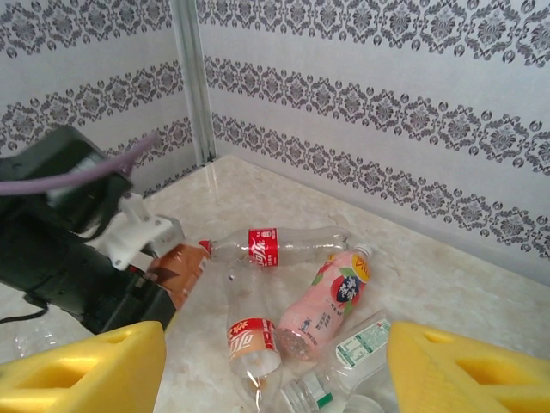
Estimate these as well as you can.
Prompt: What is the current distance between the fingertips and the bottle seen at [310, 323] in inches? A rough figure will do. Return JSON.
Response: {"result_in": 13}

Prompt: Whether the red label seen at [262, 241] is to the gripper's right. Return JSON.
Response: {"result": false}

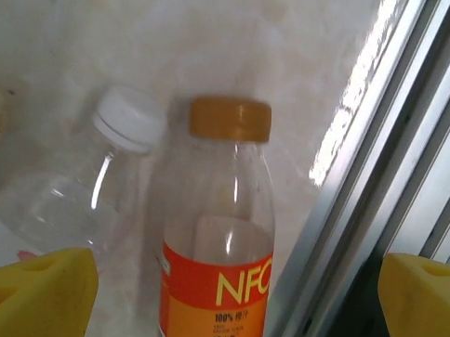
Prompt: What is the current distance between the fingertips and the cap seen at [221, 118] in inches? A rough figure will do. Return JSON.
Response: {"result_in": 3}

Prompt: Whether the bottle seen at [75, 200] is to the gripper's right. Return JSON.
Response: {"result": false}

